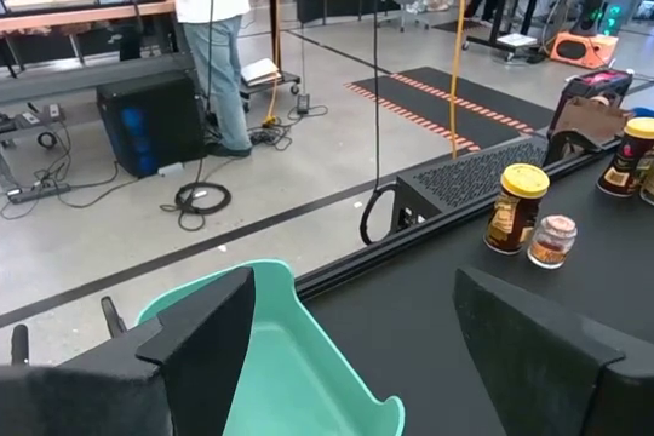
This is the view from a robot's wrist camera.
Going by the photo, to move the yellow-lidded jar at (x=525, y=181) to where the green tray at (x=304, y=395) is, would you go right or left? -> left
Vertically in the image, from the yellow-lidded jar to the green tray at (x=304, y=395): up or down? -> down
